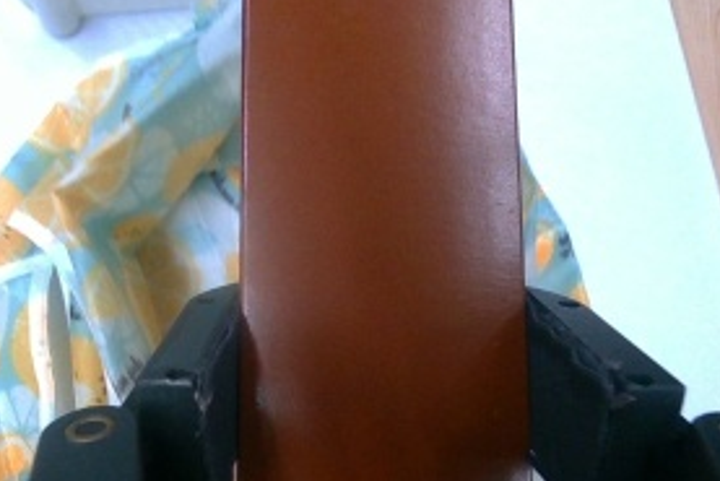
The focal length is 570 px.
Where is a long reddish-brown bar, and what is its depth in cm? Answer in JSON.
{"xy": [383, 469], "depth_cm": 7.7}
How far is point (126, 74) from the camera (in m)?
0.226
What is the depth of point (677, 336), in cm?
30.7
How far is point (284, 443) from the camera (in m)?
0.078
